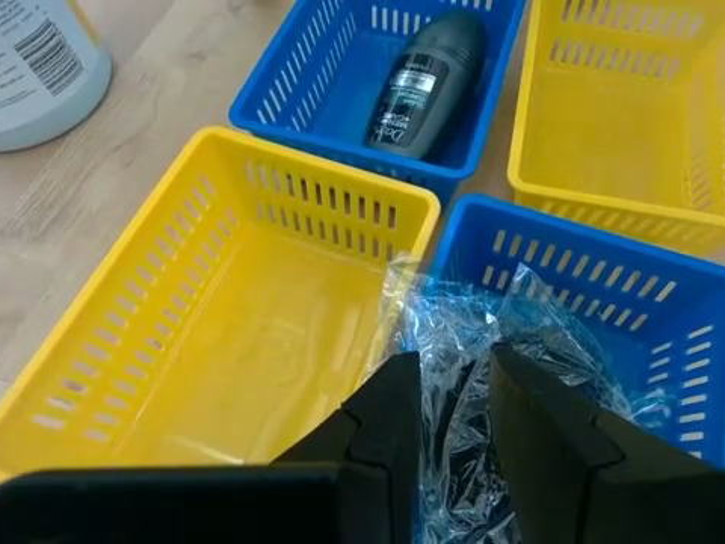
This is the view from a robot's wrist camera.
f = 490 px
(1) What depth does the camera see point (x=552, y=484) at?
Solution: Around 6.8 cm.
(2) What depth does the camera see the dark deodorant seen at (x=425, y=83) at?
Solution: Around 24.9 cm.
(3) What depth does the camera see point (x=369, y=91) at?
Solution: Around 30.1 cm.
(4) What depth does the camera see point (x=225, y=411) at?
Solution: Around 22.0 cm.
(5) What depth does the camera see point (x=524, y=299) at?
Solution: Around 17.6 cm.
